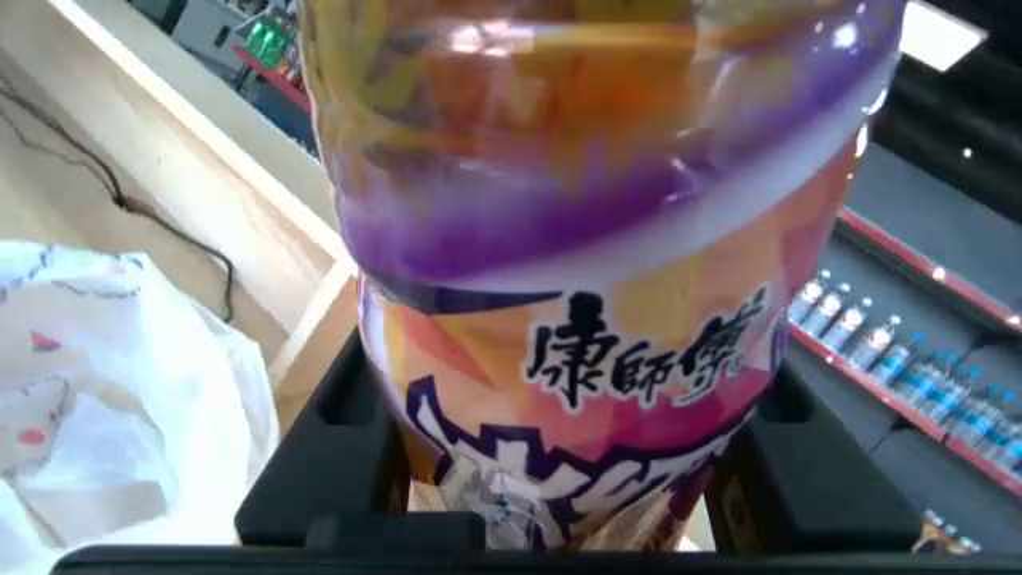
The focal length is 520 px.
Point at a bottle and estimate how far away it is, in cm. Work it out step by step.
Location: (821, 317)
Endpoints: (807, 333), (847, 285)
Size in pixels = sqrt((847 - 807)^2 + (333 - 285)^2) = 62 px
Real size: about 19.6 cm
Depth = focal length * real size / size in pixels = 520 * 19.6 / 62 = 164.4 cm
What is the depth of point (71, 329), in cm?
33.3
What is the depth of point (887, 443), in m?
1.812
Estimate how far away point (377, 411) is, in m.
0.084
